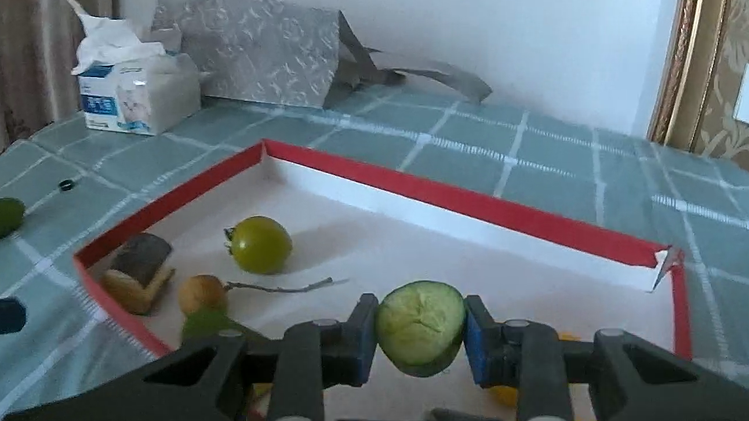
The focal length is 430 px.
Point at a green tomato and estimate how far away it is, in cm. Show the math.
Position in the image: (260, 245)
Opposite edges: (245, 219), (276, 273)
Apparent span = √((276 − 245)² + (273 − 219)²) = 62 px
True span ≈ 3.6 cm
Distance from the camera = focal length × true span / apparent span = 430 × 3.6 / 62 = 25.0 cm
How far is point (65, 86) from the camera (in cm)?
78.5
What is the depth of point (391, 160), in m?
0.398
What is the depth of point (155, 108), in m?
0.396
